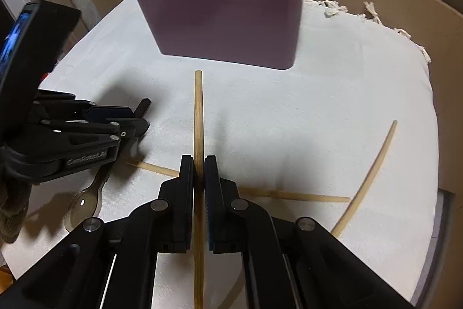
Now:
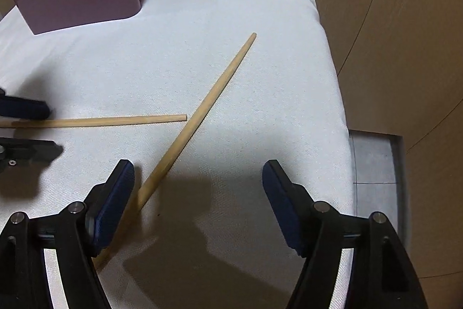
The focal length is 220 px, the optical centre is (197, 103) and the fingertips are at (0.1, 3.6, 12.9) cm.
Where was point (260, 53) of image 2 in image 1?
[399, 143]
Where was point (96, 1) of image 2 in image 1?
[254, 46]
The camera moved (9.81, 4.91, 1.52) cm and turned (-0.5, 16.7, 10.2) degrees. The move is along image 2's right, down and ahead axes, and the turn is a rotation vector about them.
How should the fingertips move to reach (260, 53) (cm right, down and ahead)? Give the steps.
In image 1: (399, 143)
Lens distortion: noticeable, but triangulation still works here
Without the rotation = (399, 143) rotated by (0.5, -16.7, -10.2) degrees = (306, 109)
Parallax in y = 109 - 53 = 56 px
Pixels from centre = 109 - 103 = 6 px
Depth = (focal length * move down - pixels from centre * move ahead) / parallax = (220 * 4.91 - 6 * 1.52) / 56 = (1080.2 - 9.12) / 56 = 1071.08 / 56 = 19.1 cm
Right of the camera ≈ 5.6 cm
Down from the camera ≈ -4.6 cm
Offset = (right, down, depth) - fingertips = (5.6, -4.6, 19.1) - (0.1, 3.6, 12.9) = (5.5, -8.2, 6.2) cm
Is that point where the fingertips would close? no
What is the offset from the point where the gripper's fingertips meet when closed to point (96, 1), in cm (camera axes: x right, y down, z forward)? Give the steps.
In image 1: (254, 46)
Lens distortion: too large to triangulate
Depth by eye ≈ 21.1 cm
Right of the camera ≈ -11.6 cm
Down from the camera ≈ -11.5 cm
Offset = (right, down, depth) - fingertips = (-11.6, -11.5, 21.1) - (0.1, 3.6, 12.9) = (-11.7, -15.1, 8.2) cm
Is that point where the fingertips would close? no
